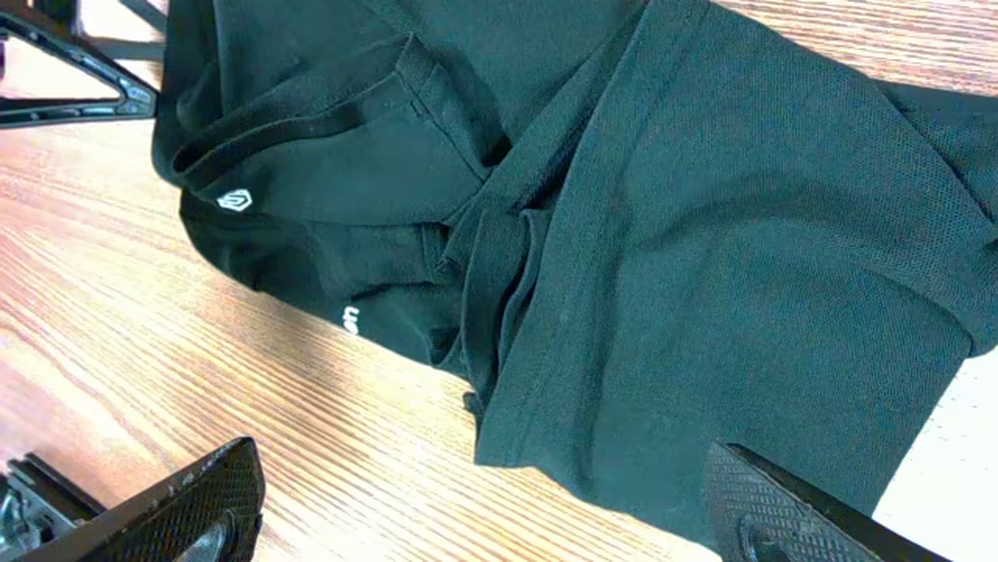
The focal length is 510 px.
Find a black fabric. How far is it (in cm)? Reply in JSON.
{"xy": [601, 200], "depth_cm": 20.3}
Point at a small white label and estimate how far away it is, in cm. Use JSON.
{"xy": [237, 200], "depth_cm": 27.0}
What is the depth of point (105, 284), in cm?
40.1
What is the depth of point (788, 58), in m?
0.180
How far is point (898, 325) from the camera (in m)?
0.177
